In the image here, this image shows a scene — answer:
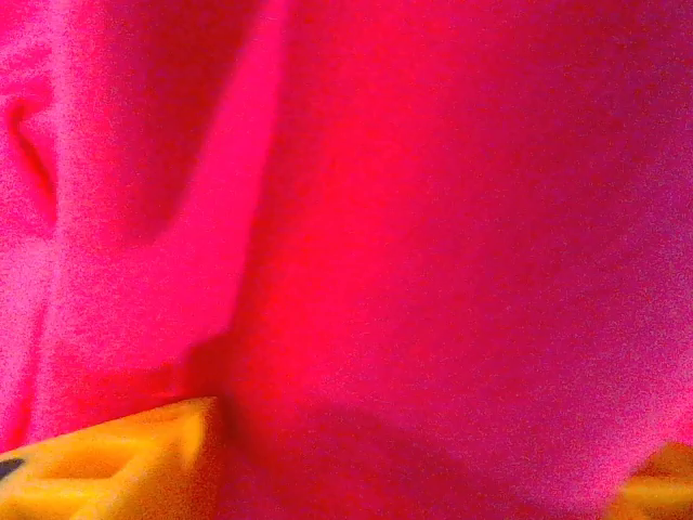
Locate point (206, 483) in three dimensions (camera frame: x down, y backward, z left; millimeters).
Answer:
(43, -81, 28)

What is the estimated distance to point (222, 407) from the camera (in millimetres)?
89

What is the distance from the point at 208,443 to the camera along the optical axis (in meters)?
0.082

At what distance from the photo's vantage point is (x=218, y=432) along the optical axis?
87mm

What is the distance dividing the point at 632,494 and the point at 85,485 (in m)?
0.076

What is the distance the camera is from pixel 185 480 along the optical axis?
0.238ft

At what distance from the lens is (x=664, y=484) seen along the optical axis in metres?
0.058

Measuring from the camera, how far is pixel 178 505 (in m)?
0.070

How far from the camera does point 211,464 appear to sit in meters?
0.084

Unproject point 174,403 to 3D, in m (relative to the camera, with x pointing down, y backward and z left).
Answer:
(0.029, -0.086, 0.036)

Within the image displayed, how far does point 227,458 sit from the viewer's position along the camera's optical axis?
89mm

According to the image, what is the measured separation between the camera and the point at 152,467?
6.3cm

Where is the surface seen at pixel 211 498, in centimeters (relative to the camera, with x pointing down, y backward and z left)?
(4.7, -8.4, 2.8)
